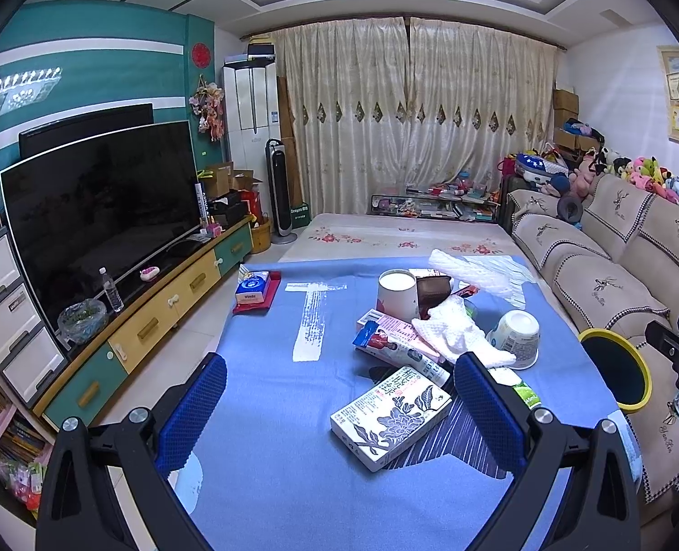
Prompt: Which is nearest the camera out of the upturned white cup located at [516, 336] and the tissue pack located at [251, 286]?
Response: the upturned white cup

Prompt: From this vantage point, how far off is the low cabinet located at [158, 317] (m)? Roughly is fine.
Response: 1.31m

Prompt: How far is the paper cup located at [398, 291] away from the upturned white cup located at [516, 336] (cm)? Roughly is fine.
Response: 19cm

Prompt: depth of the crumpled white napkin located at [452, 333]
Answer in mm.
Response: 321mm

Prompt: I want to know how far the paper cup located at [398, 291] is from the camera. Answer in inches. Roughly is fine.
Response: 15in

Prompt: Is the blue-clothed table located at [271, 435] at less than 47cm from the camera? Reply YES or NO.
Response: YES

